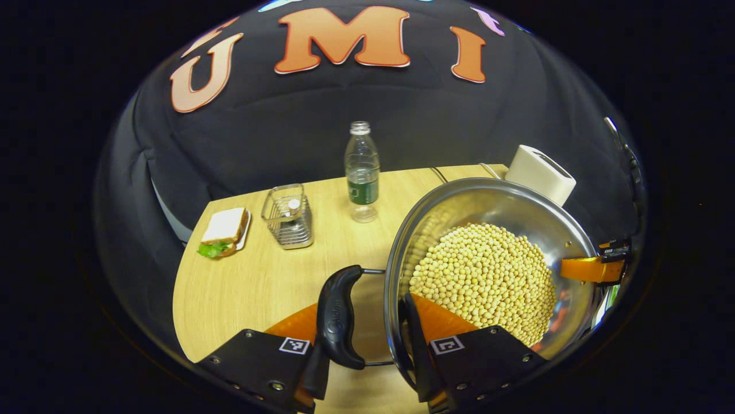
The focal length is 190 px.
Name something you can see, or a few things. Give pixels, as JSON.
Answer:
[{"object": "plate", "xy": [242, 240]}]

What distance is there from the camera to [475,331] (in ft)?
0.210

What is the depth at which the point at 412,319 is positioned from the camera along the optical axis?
9.3 cm

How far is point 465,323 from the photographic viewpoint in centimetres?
7.8

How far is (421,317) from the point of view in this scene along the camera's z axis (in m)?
0.095

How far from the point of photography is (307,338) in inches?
2.96

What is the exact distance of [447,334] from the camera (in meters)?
0.072

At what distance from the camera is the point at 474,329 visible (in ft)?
0.226
